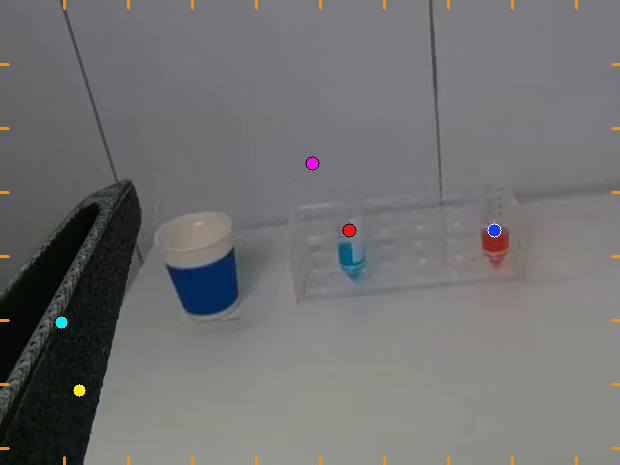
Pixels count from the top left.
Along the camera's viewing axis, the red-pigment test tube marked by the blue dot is six hundred twenty-six millimetres out.
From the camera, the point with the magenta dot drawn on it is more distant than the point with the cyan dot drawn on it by six hundred ninety-two millimetres.
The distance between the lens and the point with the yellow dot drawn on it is ninety-two millimetres.
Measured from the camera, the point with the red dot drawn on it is six hundred sixty-four millimetres away.
